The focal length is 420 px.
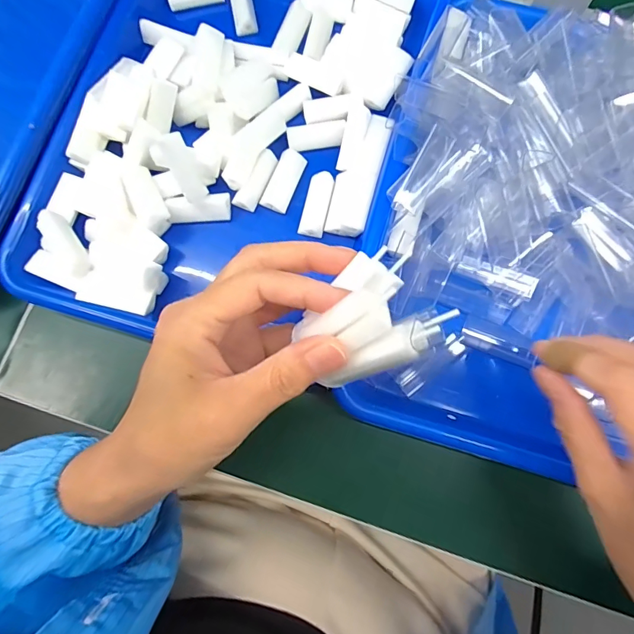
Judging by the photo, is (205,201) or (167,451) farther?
(205,201)

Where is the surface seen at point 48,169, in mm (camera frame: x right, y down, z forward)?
(-191, -107, 302)

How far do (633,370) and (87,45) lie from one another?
402 mm

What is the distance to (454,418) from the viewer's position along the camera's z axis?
278 mm

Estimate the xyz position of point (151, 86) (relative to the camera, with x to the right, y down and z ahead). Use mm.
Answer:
(-117, -164, 290)

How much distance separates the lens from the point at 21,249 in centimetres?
29.6

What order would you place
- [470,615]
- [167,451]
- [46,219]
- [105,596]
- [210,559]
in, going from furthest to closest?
1. [470,615]
2. [210,559]
3. [46,219]
4. [105,596]
5. [167,451]

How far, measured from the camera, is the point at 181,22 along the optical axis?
34.5 centimetres

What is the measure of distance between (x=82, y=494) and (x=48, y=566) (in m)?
0.037

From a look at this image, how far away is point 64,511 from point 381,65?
341 mm

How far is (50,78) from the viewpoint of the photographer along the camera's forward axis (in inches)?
11.59

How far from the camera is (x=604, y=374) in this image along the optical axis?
183 mm

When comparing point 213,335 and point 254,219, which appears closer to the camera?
point 213,335

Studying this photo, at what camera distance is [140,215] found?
294 mm

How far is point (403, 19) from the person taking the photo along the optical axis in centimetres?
30.8

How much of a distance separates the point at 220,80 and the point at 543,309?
286 mm

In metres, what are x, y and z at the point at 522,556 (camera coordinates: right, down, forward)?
(0.131, 0.151, 0.272)

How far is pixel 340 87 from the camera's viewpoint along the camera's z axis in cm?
30.8

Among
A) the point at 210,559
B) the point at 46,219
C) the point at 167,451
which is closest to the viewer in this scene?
the point at 167,451

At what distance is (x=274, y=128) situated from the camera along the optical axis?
29.9 centimetres

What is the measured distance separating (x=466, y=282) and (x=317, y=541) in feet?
0.796

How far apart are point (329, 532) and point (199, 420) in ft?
0.805

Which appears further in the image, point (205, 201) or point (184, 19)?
point (184, 19)
